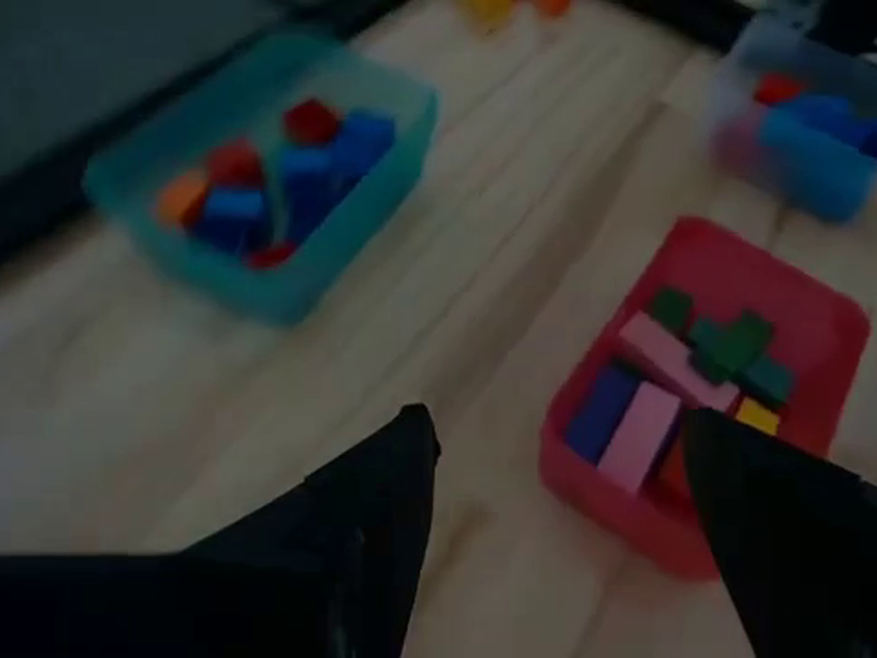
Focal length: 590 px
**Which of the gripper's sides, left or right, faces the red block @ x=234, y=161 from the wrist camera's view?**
left

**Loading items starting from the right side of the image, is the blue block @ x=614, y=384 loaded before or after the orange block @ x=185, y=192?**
before

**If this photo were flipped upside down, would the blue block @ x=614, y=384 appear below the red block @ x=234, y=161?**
no

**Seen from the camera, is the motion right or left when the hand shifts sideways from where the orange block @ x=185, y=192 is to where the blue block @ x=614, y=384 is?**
right

